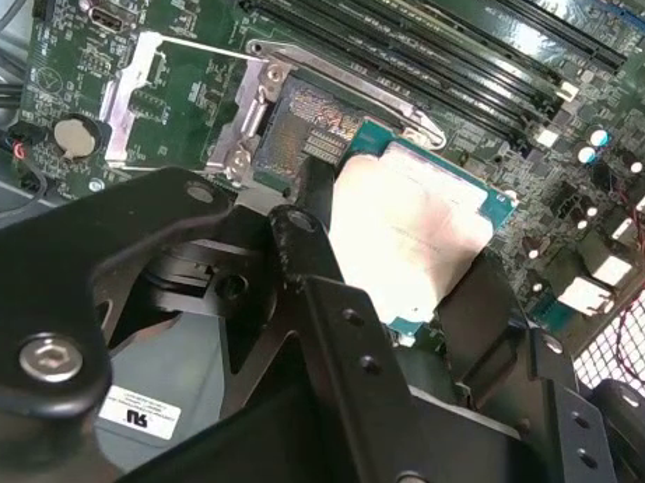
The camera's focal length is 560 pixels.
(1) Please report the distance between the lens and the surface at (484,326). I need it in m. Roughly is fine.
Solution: It's about 0.13 m away.
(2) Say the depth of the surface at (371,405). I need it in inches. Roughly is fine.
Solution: I'd estimate 3 in.
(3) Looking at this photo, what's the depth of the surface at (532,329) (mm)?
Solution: I'd say 119 mm.
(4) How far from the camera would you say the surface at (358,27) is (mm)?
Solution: Somewhere near 245 mm.
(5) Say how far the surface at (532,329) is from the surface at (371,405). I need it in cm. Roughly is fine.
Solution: I get 6 cm.
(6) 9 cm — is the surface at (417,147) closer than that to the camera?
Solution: No
